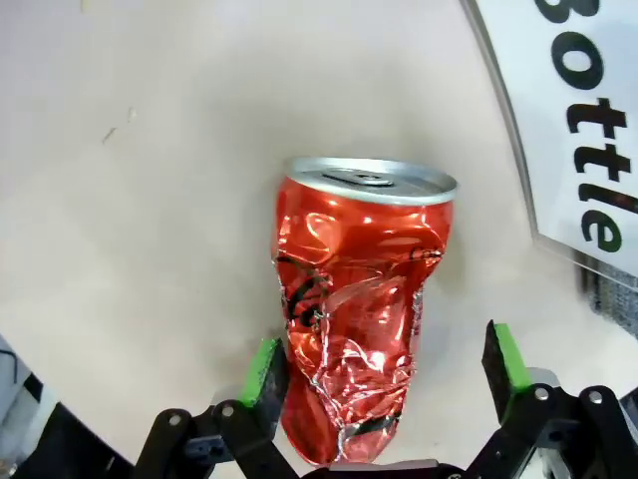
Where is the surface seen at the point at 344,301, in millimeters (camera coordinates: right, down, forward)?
(7, 16, 103)

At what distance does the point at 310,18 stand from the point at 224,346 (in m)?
0.143

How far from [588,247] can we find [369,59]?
0.103 meters

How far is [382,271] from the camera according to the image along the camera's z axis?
0.329ft

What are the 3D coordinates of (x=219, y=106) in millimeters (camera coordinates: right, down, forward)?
(-34, -48, 115)

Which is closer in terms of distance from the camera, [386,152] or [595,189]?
[595,189]

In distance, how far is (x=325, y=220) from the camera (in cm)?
9.5

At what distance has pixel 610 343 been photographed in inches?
6.88

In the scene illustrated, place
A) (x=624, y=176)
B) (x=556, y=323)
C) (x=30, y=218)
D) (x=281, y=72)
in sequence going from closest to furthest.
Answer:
(x=624, y=176) < (x=281, y=72) < (x=30, y=218) < (x=556, y=323)

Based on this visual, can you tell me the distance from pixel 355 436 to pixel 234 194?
101mm

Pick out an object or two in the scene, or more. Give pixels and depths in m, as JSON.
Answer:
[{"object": "red can", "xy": [359, 319], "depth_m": 0.105}]

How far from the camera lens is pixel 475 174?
12.7 cm

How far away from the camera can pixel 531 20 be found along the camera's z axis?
77mm

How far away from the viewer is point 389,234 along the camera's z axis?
9.5 centimetres

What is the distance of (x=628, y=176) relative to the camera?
0.075 meters

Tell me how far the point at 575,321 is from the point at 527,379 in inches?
4.17

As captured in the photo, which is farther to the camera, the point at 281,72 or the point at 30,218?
the point at 30,218

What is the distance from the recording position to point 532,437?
0.069 m
